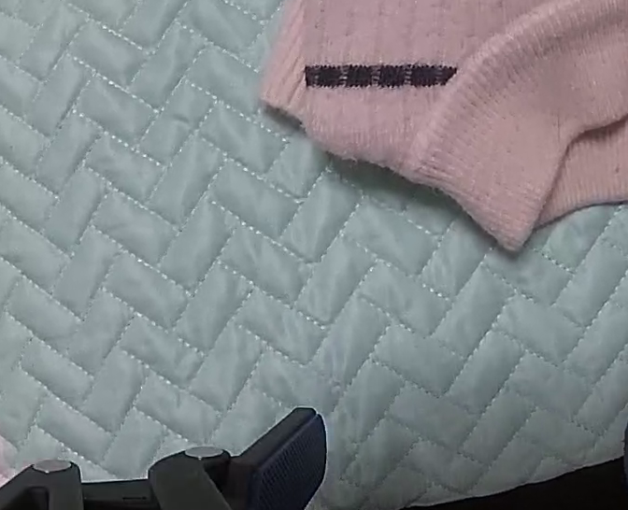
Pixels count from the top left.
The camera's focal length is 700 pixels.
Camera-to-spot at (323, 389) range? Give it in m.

0.26 m

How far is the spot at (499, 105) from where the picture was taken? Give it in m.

0.22 m

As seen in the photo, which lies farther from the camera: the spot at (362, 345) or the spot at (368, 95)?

the spot at (362, 345)

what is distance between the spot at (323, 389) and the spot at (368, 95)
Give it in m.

0.11 m

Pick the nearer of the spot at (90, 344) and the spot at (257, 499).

the spot at (257, 499)

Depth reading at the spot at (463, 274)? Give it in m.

0.26 m

